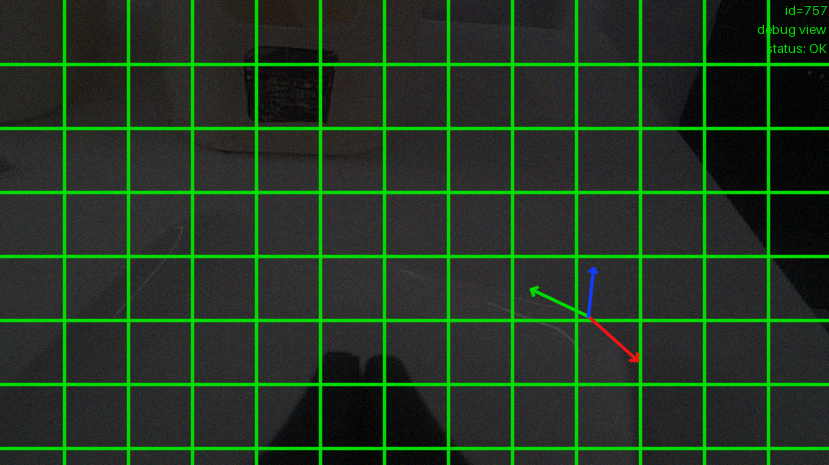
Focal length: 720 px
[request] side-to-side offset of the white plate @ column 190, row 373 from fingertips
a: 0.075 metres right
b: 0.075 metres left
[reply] b
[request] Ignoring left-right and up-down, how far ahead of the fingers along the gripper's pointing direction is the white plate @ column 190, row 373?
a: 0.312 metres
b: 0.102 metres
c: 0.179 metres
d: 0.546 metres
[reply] c
